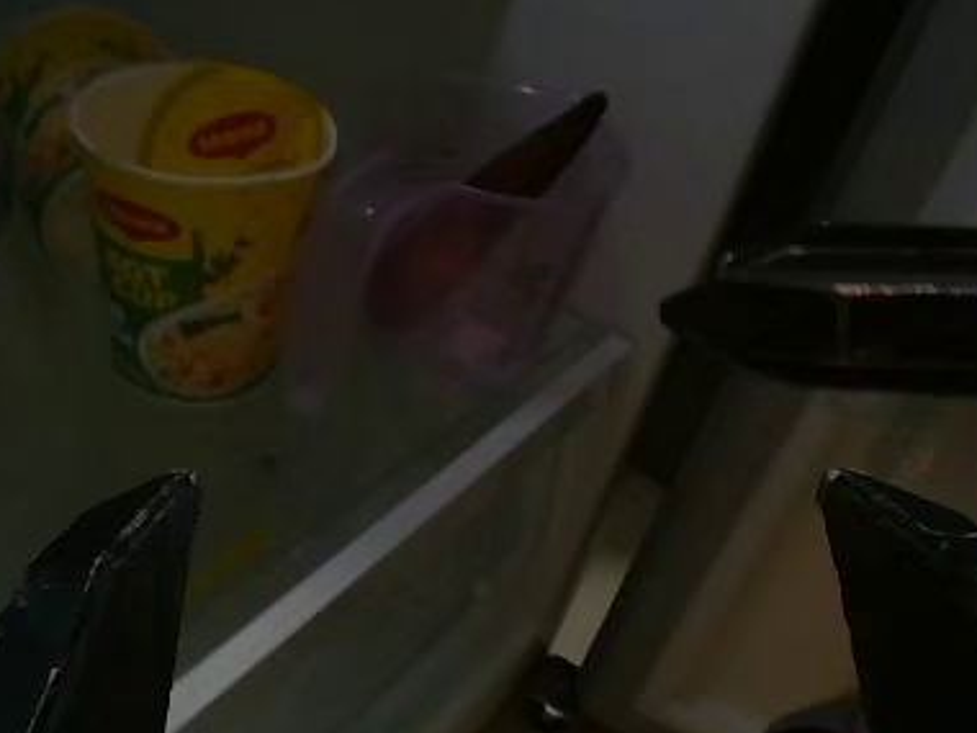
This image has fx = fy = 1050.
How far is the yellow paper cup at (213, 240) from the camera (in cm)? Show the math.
Actual size ~ 7.4 cm
Edge pixels: (88, 205), (290, 262)
Size in the image = sqrt((290 - 88)**2 + (262 - 205)**2) = 210 px
Distance from the camera = focal length * actual size / size in the image = 1050 * 7.4 / 210 = 37.0 cm
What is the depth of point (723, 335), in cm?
21.5
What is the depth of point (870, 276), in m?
0.20
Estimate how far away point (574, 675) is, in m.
0.70
